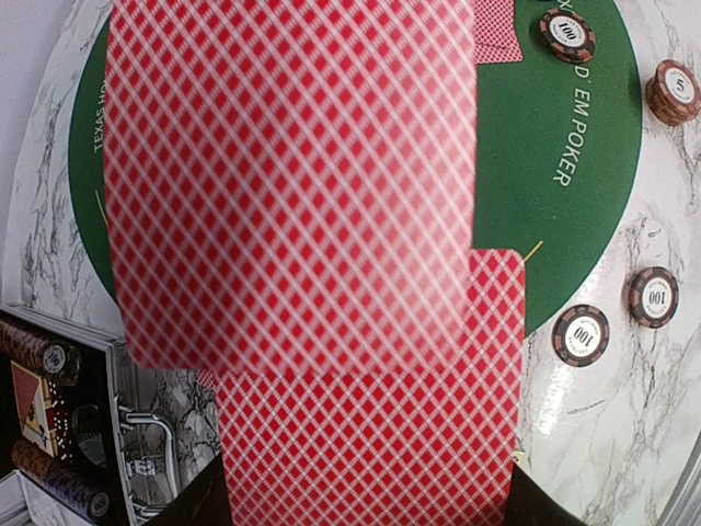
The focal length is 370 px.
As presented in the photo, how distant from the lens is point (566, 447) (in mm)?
203

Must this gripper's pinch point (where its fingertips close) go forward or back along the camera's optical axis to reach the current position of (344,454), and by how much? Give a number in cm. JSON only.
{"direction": "back", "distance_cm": 2.5}

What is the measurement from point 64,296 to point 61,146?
148mm

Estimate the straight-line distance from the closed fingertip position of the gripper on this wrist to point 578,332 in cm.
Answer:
17.3

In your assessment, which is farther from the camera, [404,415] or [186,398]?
[186,398]

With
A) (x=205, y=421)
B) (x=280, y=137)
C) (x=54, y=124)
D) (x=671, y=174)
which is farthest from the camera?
(x=54, y=124)

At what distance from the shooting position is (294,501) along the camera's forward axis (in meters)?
0.069

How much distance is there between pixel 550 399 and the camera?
0.672 feet

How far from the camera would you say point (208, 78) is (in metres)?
0.048

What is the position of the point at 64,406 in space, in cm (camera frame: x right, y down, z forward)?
(-27.6, 12.7, 25.6)

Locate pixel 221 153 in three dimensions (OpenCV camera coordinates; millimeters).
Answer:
(-20, -17, 50)

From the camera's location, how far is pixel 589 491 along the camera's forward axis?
19.9 centimetres

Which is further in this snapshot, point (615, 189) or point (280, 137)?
point (615, 189)

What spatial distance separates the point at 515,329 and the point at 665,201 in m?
0.224

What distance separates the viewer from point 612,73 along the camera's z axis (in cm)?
18.8

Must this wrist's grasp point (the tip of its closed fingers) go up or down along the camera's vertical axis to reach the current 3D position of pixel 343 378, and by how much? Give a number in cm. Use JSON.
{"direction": "up", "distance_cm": 3.3}

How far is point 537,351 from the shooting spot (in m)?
0.206

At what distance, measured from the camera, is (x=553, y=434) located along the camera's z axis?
20.4 centimetres

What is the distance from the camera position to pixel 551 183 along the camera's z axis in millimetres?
200

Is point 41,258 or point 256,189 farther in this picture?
point 41,258

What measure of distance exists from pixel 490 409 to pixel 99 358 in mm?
274

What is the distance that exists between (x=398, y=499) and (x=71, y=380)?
12.74 inches

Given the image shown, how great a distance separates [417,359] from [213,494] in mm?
53

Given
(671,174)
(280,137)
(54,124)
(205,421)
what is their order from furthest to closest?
(54,124), (205,421), (671,174), (280,137)

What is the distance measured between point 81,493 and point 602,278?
46.0 cm

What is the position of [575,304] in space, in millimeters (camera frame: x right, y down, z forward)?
(135, 21, 201)

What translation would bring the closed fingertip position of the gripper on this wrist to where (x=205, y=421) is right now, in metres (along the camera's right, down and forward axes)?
(-0.115, 0.060, 0.153)
